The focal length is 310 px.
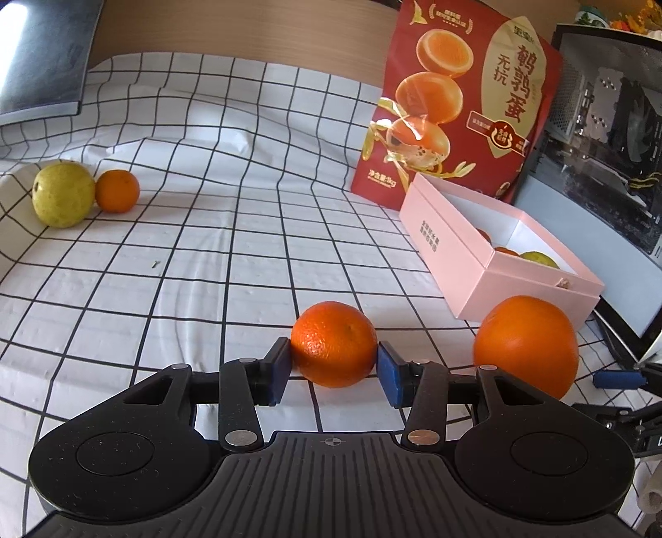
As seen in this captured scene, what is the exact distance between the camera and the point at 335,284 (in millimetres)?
243

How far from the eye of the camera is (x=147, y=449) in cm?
4.9

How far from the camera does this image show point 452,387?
0.092 meters

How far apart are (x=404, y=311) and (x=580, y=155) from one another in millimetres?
443

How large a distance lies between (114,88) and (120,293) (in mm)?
326

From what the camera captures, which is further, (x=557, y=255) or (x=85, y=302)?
(x=557, y=255)

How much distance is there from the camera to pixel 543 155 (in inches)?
17.31

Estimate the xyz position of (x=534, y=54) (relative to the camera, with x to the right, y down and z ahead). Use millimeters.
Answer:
(301, -325, 294)

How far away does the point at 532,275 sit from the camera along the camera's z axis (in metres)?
0.225

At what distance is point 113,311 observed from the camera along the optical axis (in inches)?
6.20

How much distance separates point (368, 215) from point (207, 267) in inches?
8.94

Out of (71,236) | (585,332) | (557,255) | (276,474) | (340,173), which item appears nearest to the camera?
(276,474)

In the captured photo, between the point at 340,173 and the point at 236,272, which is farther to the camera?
the point at 340,173

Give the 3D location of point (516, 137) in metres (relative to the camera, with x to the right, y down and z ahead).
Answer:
(0.267, -0.195, 0.357)

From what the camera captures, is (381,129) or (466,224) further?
(381,129)

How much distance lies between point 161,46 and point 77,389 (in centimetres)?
44.7

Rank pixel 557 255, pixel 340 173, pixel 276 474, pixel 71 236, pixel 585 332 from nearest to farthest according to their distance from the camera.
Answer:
pixel 276 474 → pixel 71 236 → pixel 585 332 → pixel 557 255 → pixel 340 173

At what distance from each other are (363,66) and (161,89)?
29.0cm

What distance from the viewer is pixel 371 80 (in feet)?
1.315

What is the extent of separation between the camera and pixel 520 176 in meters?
0.444

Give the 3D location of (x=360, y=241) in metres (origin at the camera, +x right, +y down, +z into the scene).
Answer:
(0.030, -0.033, 0.317)

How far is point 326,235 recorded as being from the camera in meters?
0.308

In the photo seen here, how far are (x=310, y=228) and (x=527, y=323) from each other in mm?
225
